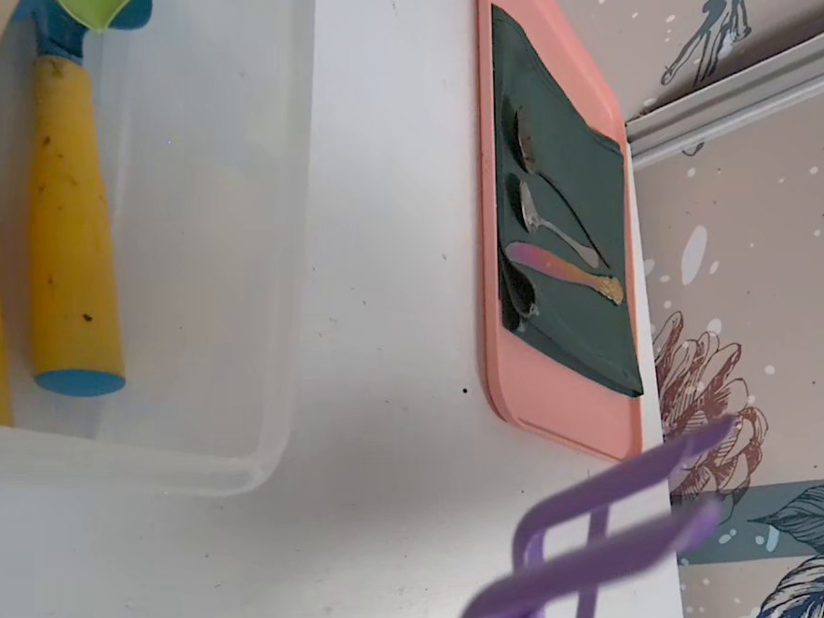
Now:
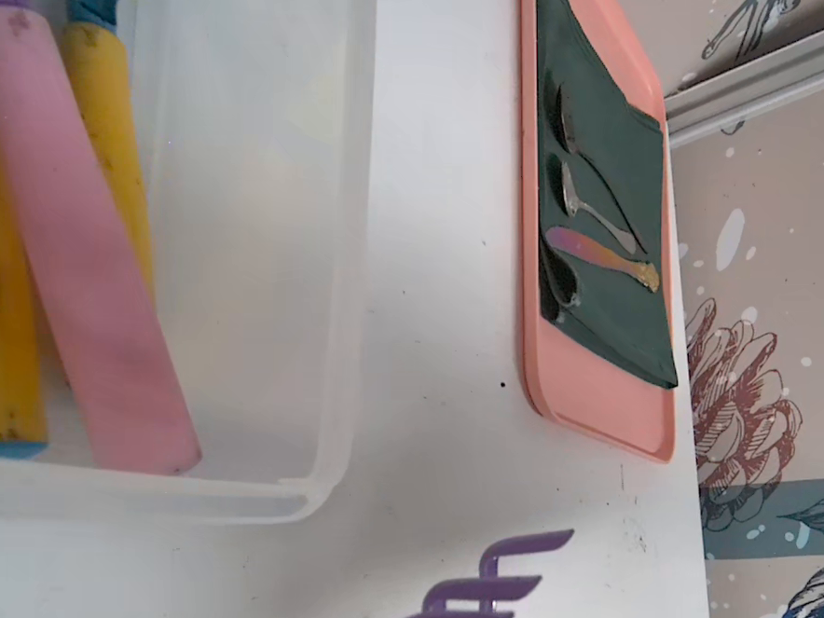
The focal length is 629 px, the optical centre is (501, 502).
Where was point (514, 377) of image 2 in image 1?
[476, 384]
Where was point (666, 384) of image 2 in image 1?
[632, 392]
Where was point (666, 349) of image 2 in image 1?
[630, 358]
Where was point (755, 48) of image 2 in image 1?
[711, 75]
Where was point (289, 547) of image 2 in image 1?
[251, 539]
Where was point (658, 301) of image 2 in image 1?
[622, 313]
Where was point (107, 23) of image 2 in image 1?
[74, 56]
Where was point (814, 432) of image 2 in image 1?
[780, 437]
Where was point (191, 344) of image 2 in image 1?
[155, 348]
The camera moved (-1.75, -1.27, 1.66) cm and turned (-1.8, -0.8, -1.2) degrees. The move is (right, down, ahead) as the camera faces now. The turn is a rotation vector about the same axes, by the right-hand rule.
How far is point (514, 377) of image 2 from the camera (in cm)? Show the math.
In image 1: (476, 384)
Lens distortion: small, but non-square pixels can throw off triangulation
Depth by eye ≈ 40.7 cm
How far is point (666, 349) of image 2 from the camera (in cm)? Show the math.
In image 1: (630, 358)
Lens distortion: small, but non-square pixels can throw off triangulation
Depth by eye ≈ 61.3 cm
